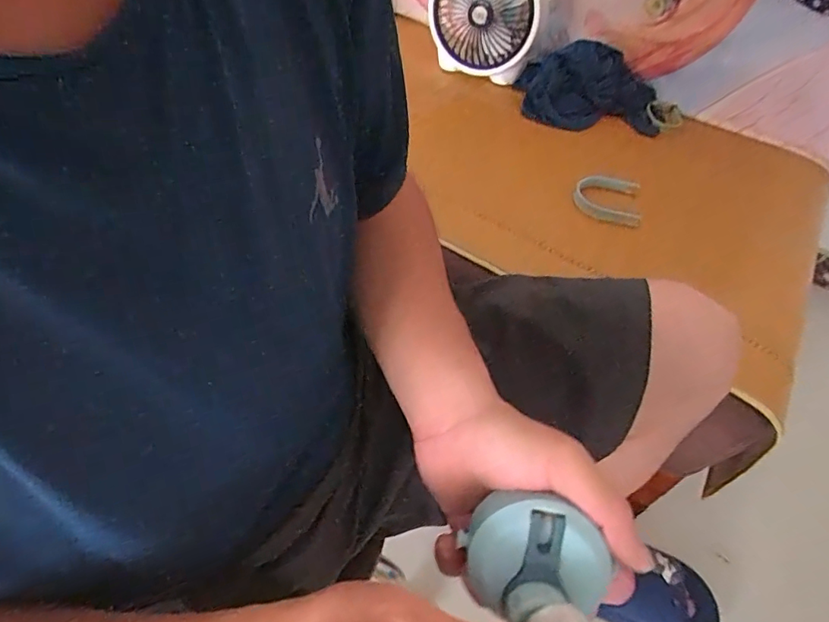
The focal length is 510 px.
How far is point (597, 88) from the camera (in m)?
0.965
